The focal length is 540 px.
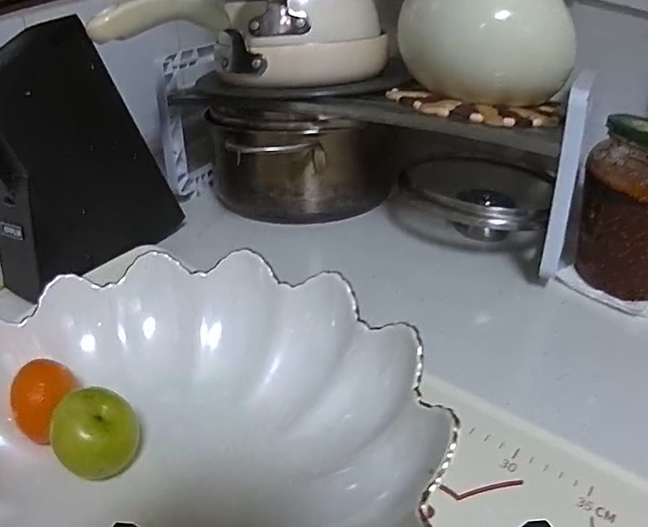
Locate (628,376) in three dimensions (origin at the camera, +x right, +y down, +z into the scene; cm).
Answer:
(21.6, 7.1, 33.5)

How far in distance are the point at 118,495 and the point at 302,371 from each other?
12.4 cm

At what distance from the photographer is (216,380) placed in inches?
12.55

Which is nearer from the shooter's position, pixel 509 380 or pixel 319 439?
pixel 319 439

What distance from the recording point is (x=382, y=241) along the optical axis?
1.653 ft

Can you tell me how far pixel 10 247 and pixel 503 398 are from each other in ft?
1.36

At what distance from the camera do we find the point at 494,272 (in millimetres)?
457

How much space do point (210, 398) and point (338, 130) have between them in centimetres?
28.2

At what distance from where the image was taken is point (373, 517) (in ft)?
0.71

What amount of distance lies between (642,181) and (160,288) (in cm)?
35.9

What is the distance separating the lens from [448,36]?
415 mm

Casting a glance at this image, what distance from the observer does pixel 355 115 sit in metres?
0.45

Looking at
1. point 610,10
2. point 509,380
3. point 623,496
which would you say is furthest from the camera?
point 610,10

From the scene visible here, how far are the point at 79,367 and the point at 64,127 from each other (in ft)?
0.65

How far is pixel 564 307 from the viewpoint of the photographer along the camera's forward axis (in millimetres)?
411

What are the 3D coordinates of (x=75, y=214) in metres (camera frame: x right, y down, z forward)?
(-0.204, -0.048, 0.416)

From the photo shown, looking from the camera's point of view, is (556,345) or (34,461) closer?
(34,461)

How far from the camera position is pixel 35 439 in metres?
0.27

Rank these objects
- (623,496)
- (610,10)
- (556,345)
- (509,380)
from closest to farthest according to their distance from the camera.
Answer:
(623,496) → (509,380) → (556,345) → (610,10)

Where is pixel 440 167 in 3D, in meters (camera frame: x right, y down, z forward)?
(0.116, -0.100, 0.535)

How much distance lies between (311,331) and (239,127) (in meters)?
0.27

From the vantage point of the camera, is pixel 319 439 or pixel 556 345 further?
pixel 556 345

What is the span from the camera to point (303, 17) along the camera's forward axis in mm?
454
